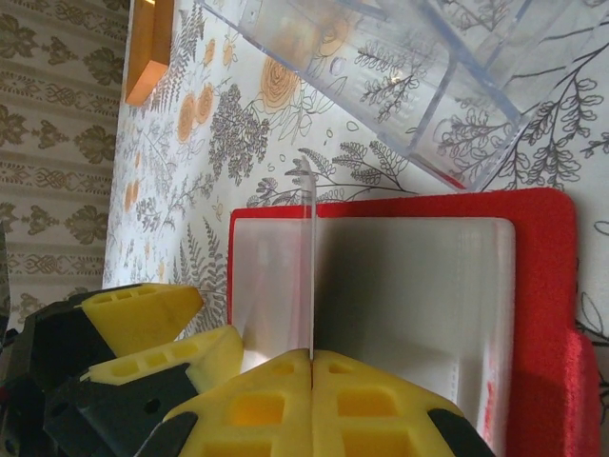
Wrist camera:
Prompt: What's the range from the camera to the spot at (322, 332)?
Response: 13.1 cm from the camera.

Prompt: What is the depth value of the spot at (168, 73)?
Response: 36.2 cm from the camera.

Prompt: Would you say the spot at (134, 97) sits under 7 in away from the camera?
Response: No

